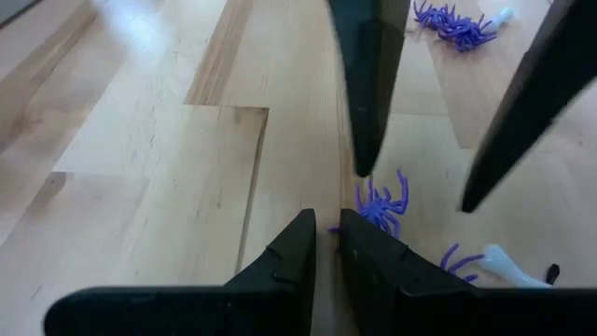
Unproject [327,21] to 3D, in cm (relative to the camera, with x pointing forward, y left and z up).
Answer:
(19.1, -1.7, 9.5)

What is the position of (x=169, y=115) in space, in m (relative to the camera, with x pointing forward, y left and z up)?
(0.145, 0.063, 0.027)

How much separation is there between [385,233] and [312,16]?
16.2 cm

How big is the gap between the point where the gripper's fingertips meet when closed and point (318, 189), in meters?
0.017

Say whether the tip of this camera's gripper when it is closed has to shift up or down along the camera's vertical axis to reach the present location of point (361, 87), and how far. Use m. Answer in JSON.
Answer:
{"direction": "up", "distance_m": 0.045}

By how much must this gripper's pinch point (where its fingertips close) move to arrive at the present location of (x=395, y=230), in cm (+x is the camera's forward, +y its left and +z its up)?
(0.2, -2.4, -0.3)

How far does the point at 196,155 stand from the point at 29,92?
10.3cm

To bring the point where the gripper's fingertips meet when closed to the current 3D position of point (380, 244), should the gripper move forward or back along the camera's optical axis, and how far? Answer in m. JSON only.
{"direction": "back", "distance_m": 0.032}

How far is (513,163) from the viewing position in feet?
0.273

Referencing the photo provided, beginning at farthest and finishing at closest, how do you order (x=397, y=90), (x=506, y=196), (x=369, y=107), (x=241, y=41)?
(x=241, y=41) → (x=397, y=90) → (x=506, y=196) → (x=369, y=107)

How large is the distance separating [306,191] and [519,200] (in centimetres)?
8.4

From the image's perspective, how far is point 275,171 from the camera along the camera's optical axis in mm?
126

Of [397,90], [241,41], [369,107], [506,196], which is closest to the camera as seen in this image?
[369,107]

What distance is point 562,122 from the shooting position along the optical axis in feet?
0.463

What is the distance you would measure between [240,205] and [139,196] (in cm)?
4.1

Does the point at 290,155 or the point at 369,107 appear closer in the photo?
the point at 369,107

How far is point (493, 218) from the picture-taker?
0.373 feet

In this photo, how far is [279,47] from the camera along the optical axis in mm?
175

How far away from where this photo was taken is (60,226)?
0.369ft

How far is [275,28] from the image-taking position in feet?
0.611

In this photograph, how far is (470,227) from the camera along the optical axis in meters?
0.112

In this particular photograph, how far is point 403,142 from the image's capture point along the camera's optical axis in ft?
0.443

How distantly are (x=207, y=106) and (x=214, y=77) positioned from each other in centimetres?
2.1

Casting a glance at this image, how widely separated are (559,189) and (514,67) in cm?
7.8

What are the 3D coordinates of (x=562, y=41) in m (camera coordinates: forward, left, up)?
(0.068, -0.060, 0.030)

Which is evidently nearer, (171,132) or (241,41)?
(171,132)
